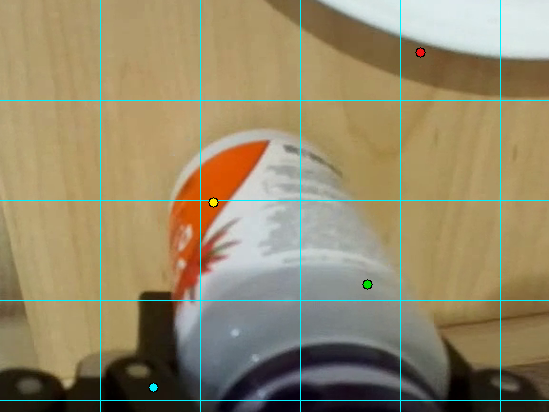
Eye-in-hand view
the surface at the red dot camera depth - 0.197 m
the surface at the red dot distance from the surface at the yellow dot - 0.073 m
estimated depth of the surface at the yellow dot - 0.165 m
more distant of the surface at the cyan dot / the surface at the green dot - The surface at the green dot
